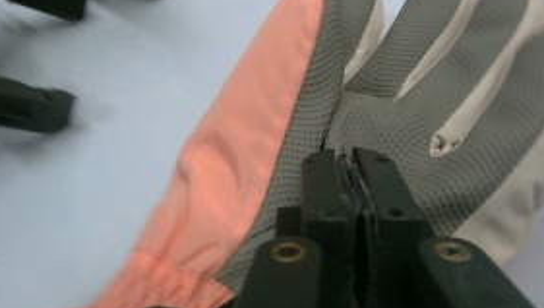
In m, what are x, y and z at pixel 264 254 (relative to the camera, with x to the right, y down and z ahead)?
(-0.001, 0.017, 0.069)

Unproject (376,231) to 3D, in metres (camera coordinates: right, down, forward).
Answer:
(0.019, 0.014, 0.074)

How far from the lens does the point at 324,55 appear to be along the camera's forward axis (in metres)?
0.145

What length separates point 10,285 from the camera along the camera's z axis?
17.6cm

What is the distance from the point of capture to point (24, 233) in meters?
0.188

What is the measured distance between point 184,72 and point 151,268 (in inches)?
4.23

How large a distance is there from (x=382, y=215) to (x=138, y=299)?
99mm

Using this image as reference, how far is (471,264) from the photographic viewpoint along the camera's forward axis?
0.209ft

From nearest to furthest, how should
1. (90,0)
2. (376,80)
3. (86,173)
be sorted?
(376,80) → (86,173) → (90,0)

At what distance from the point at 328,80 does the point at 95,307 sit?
113mm

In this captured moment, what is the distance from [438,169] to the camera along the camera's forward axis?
0.349 feet

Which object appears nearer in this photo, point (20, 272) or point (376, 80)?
point (376, 80)

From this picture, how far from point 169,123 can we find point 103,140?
3.3cm

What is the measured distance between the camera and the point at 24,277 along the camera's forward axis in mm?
176

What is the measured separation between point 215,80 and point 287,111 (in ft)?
0.264

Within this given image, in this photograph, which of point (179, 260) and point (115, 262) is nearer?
point (179, 260)

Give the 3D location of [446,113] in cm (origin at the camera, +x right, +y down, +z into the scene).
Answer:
(5.1, -1.2, 12.0)

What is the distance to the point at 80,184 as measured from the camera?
7.71 inches

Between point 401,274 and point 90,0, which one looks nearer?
point 401,274

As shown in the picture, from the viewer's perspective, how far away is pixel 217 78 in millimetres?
211

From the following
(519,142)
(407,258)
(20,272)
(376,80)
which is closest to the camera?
(407,258)

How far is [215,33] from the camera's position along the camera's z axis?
0.229 metres

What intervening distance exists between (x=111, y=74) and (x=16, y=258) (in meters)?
0.101
